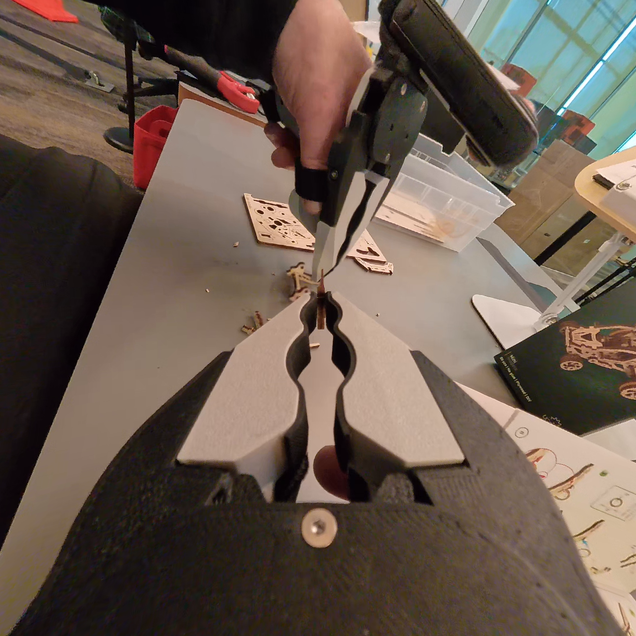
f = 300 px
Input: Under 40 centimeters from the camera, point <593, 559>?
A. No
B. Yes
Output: B. Yes
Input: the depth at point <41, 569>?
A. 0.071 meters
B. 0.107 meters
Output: B. 0.107 meters
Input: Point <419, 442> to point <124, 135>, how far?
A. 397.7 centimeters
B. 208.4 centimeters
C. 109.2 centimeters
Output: B. 208.4 centimeters
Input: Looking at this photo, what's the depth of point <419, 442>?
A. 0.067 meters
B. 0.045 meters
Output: A. 0.067 meters
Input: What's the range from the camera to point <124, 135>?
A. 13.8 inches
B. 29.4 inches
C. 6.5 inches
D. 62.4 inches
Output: D. 62.4 inches
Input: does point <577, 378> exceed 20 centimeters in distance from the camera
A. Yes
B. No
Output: A. Yes
